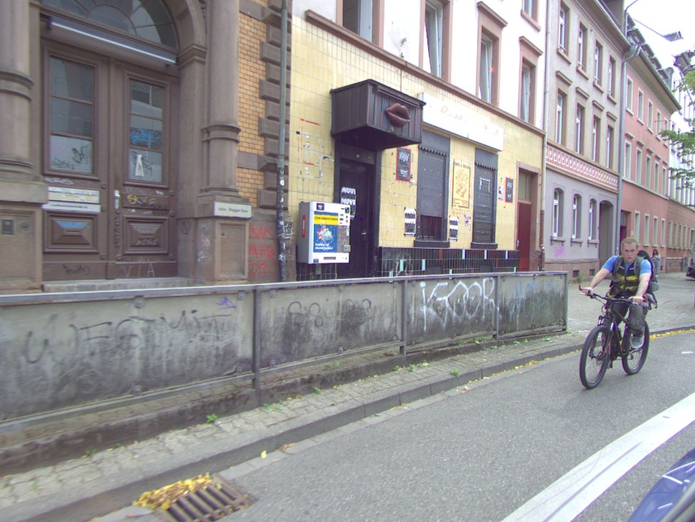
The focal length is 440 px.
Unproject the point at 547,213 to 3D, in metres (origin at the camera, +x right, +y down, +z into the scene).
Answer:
(7.06, -1.64, 16.21)

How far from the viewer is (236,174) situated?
6372 mm

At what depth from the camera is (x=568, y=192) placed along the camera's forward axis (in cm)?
1763

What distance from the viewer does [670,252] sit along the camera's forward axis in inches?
1293

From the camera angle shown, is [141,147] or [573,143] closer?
[141,147]

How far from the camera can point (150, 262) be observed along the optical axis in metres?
6.40

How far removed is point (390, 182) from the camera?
9720 mm

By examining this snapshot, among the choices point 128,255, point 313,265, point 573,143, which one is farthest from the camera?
point 573,143

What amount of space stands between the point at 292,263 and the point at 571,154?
577 inches

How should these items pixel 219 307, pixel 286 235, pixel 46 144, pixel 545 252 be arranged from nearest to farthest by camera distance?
pixel 219 307 → pixel 46 144 → pixel 286 235 → pixel 545 252

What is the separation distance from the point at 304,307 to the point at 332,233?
365 centimetres

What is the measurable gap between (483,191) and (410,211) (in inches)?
145

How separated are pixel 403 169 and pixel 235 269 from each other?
5.10 meters

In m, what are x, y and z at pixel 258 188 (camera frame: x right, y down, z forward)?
(-1.46, -1.13, 7.19)

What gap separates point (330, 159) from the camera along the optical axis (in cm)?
836

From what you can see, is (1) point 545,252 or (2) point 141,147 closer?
(2) point 141,147

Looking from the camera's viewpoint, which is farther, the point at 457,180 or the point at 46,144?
the point at 457,180

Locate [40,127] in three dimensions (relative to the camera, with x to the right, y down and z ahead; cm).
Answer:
(-386, -160, 533)

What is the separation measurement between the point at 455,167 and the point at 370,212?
336 centimetres

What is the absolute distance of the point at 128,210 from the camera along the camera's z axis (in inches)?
245

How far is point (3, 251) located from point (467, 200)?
10414 millimetres

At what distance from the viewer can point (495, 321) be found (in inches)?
262

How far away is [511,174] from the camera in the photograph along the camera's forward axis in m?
14.0
